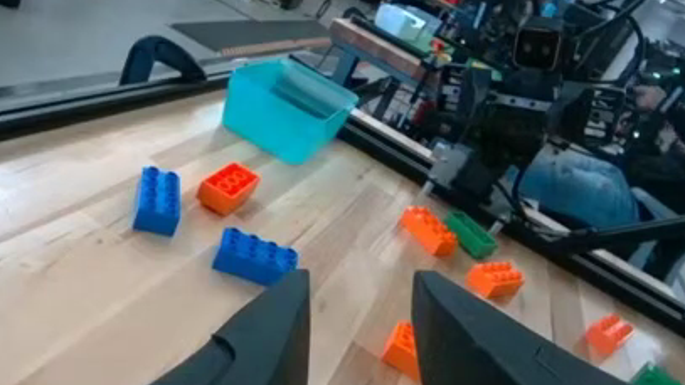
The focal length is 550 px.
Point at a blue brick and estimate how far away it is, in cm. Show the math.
Position in the image: (251, 258)
Edge pixels: (250, 279), (263, 241)
Apparent size = √((263 − 250)² + (279 − 241)²) = 40 px
True size ≈ 3.1 cm
Depth = focal length × true size / apparent size = 550 × 3.1 / 40 = 42.6 cm
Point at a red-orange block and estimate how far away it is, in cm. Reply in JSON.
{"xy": [228, 187], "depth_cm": 48.2}
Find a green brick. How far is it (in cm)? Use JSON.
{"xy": [478, 242], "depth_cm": 62.6}
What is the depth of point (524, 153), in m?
0.71
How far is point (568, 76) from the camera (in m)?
0.57
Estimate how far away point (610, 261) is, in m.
0.76
